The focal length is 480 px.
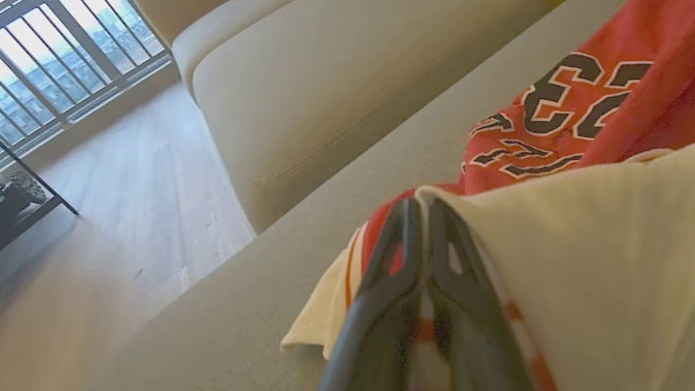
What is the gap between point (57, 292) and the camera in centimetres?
154.4

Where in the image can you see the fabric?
(637, 269)

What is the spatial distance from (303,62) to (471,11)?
33.6 centimetres

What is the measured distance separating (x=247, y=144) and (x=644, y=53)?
0.576 meters

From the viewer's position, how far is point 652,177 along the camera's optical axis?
4.46 inches

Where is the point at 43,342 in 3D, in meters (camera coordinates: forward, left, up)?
(1.357, 0.765, -0.366)

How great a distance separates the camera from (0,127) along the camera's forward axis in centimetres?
297.0

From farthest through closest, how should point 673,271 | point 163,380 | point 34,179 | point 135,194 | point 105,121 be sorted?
point 105,121
point 34,179
point 135,194
point 163,380
point 673,271

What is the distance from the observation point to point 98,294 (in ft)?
4.611

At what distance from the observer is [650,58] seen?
0.907ft

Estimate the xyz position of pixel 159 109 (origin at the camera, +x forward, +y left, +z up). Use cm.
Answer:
(268.0, 100.1, 47.3)

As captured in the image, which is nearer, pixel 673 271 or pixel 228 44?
pixel 673 271

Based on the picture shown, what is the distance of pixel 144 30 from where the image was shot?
301.0 cm

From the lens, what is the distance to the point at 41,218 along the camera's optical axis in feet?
6.686

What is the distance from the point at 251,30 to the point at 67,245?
1033mm

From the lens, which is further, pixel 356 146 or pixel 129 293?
pixel 129 293

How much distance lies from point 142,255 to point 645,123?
1.433 m

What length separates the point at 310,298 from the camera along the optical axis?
32.1cm
